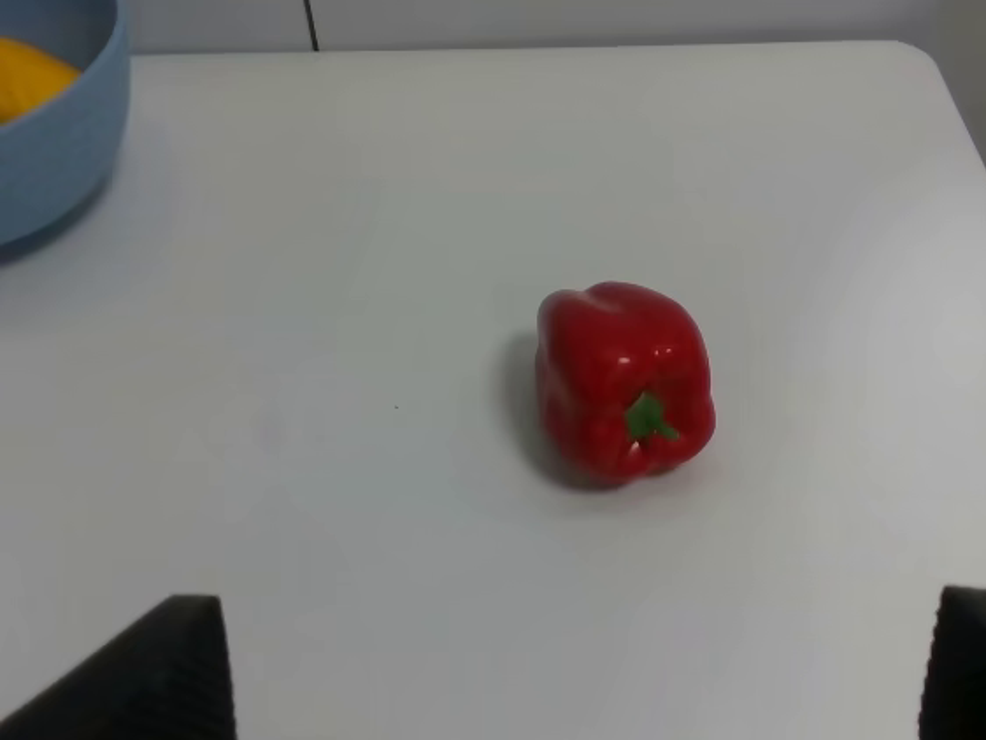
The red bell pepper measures 0.08 m across.
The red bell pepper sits 0.44 m from the camera.
